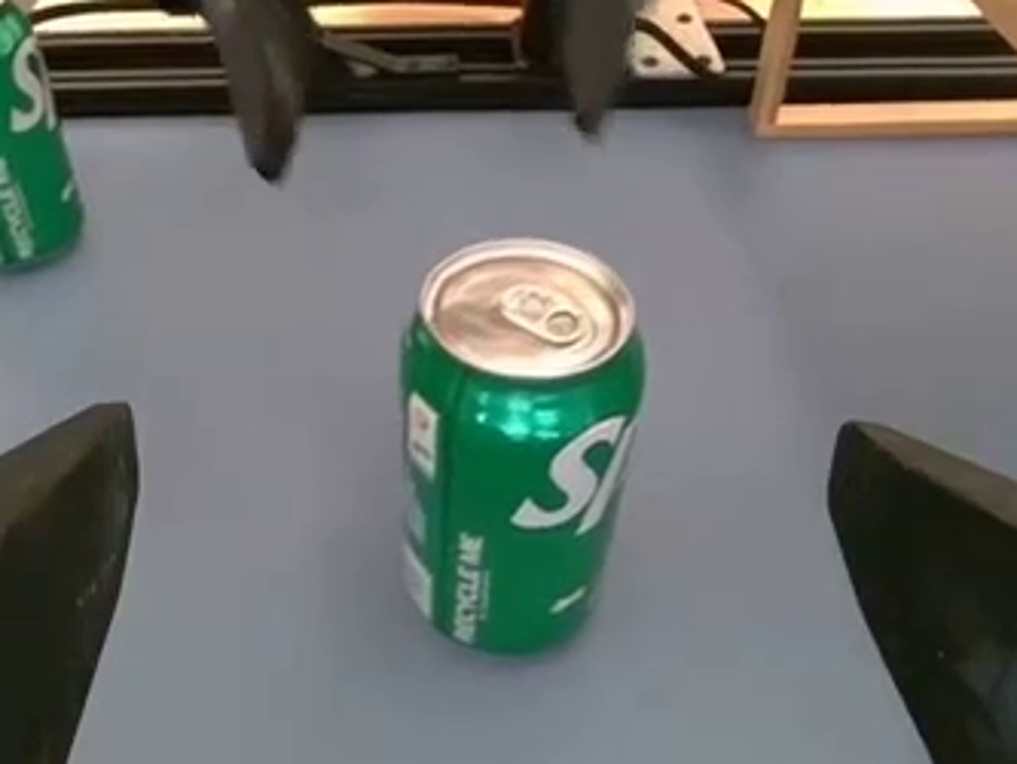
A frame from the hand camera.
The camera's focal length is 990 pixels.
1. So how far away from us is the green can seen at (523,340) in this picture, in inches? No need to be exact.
Around 10in.
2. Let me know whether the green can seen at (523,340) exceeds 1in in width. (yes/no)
yes
